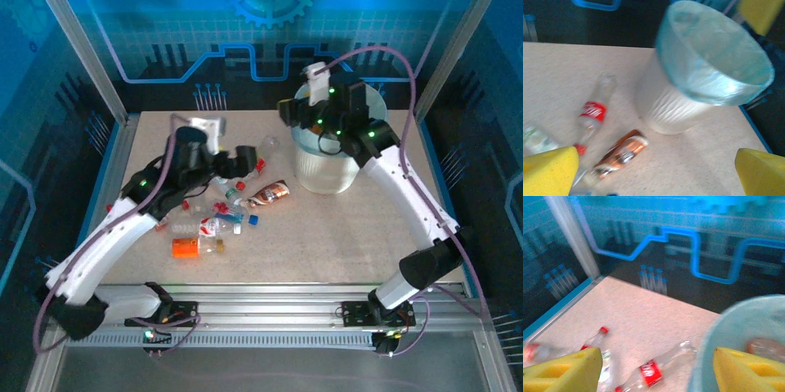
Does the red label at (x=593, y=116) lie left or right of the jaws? Left.
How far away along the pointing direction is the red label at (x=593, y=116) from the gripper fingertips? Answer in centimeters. 25.3 cm.
